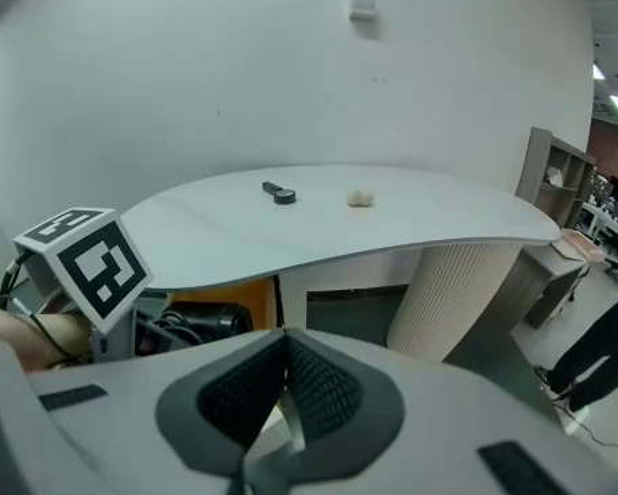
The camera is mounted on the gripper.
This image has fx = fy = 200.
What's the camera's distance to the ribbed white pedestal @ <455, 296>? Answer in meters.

0.557m.

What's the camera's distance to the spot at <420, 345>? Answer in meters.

0.720m.

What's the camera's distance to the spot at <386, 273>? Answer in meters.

1.091m.

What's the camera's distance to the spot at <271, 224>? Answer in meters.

0.347m.

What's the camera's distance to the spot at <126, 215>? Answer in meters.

0.384m.

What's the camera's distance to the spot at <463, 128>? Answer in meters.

0.675m.

